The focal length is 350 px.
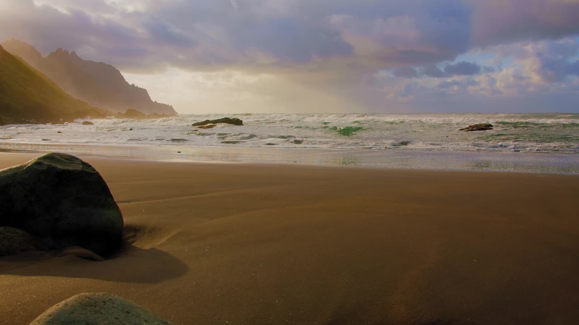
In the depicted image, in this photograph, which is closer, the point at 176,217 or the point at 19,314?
the point at 19,314

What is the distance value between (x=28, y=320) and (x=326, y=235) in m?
1.54

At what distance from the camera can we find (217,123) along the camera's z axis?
20172 millimetres

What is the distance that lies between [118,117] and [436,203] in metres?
76.8

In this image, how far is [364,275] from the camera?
1.69 metres

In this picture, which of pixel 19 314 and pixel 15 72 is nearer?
pixel 19 314

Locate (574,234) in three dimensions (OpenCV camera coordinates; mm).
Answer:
(1851, 472, 2299)

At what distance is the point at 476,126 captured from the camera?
52.3ft

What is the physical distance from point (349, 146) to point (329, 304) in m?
9.99

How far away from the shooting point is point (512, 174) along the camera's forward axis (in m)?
5.02

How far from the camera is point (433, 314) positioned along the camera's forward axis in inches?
55.0

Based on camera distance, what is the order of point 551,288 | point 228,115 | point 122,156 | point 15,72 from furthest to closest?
point 15,72 → point 228,115 → point 122,156 → point 551,288

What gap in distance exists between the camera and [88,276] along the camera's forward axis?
64.4 inches

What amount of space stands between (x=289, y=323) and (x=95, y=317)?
69 centimetres

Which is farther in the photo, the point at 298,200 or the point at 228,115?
the point at 228,115

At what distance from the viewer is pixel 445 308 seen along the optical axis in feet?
4.70

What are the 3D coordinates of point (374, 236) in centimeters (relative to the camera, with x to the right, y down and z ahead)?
(54, 47, 224)

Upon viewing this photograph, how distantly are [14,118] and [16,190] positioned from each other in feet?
172

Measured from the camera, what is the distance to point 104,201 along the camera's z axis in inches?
91.6

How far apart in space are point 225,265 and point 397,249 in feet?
3.17

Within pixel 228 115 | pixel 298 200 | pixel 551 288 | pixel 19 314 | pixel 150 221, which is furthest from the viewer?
pixel 228 115

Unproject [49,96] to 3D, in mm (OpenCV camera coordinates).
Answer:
(-43550, -12004, 64062)

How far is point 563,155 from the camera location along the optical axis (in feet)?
28.8
